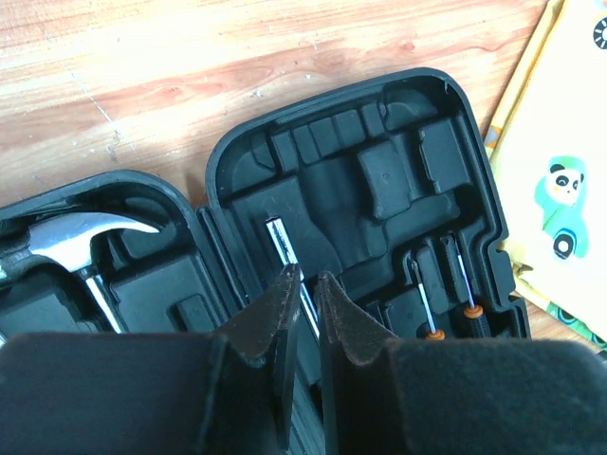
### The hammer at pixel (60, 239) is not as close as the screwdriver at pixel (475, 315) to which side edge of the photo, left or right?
Right.

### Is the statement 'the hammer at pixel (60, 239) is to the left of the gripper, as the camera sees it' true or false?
True.

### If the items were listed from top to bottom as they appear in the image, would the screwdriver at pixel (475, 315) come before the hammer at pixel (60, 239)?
No.

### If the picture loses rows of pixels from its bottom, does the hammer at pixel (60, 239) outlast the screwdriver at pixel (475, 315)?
Yes.

